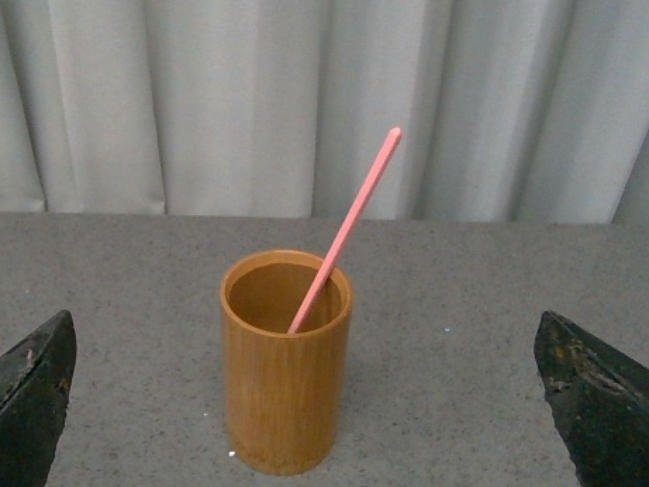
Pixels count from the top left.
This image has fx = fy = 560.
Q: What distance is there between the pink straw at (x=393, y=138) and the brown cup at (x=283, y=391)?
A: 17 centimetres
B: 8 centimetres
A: A
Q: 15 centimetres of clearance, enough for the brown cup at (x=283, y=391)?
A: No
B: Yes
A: B
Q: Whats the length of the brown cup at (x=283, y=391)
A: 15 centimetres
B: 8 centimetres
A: A
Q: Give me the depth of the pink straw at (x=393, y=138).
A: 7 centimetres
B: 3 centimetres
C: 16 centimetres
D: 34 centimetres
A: D
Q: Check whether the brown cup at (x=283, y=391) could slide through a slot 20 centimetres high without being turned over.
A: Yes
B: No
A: A
